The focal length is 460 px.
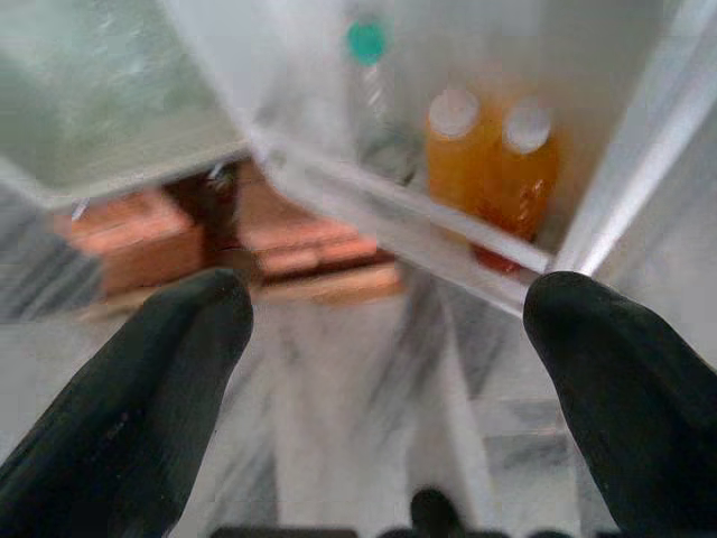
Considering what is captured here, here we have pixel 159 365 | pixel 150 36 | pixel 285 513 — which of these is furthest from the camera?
pixel 285 513

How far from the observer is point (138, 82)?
0.635m

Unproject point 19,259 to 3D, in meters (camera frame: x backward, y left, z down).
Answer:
(-0.959, 0.720, -0.022)

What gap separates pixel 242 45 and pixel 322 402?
1.772ft

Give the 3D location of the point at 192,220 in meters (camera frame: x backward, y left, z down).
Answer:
(-0.840, 0.310, -0.091)

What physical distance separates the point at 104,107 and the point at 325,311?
459 mm

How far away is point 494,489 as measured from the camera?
63.9cm

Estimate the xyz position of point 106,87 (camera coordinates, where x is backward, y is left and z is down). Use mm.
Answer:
(-634, 354, -254)

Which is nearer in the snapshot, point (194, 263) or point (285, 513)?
point (285, 513)

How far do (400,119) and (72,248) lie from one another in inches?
32.40

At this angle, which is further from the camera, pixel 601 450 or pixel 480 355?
pixel 480 355

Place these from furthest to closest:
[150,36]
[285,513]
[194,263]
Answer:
[194,263], [285,513], [150,36]

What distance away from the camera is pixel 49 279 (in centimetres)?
92.7

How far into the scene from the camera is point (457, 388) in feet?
2.306

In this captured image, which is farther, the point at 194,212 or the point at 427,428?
the point at 194,212

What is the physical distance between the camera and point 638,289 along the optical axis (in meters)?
0.710

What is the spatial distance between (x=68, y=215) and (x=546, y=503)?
847 millimetres

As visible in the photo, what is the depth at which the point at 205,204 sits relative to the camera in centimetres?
90.9

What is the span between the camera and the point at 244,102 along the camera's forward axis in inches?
15.98

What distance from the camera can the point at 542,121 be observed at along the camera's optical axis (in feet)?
1.036

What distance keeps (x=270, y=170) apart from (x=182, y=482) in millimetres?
437

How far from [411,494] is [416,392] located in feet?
0.475

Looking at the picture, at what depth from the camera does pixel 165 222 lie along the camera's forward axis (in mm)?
810
